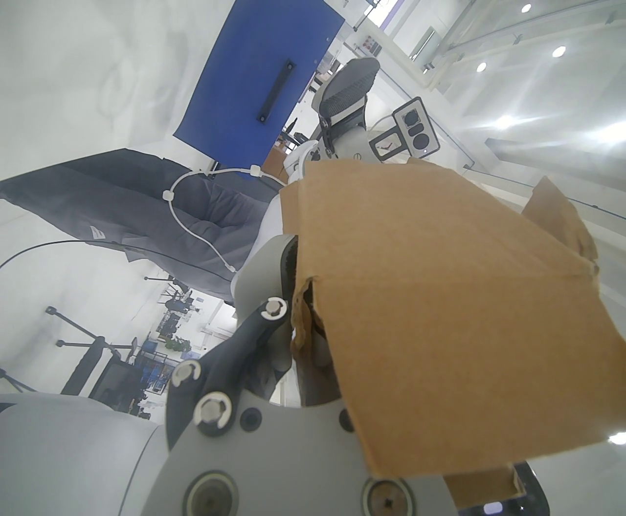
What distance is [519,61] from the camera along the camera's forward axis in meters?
3.797

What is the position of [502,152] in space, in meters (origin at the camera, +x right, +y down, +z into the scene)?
(4.050, -2.151, 4.549)

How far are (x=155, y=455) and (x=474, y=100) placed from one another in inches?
279.55

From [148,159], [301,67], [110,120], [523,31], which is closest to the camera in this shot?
[110,120]

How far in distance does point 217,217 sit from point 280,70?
511 mm

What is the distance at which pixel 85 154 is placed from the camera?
0.806 ft

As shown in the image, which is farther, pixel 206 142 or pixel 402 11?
pixel 402 11

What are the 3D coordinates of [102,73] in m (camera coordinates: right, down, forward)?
(-0.195, -0.178, 0.206)

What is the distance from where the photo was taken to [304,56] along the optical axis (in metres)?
0.486

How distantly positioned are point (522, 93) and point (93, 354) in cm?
704.4

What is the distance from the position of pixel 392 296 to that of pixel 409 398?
2.4 cm

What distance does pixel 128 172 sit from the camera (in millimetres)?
711

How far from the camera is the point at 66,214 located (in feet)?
2.082

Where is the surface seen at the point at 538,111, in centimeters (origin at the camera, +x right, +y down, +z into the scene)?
(413.3, -257.5, 372.3)

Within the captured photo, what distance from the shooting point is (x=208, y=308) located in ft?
15.452

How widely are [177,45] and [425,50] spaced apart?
7215mm

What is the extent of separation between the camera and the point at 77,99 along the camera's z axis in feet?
0.638

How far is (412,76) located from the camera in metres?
4.889

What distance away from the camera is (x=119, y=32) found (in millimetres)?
195

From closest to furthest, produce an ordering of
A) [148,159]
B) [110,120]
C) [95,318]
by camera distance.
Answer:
[110,120], [148,159], [95,318]

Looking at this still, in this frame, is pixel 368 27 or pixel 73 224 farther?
pixel 368 27

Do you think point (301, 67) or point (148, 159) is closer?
point (301, 67)

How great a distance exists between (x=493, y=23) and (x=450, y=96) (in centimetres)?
152.4
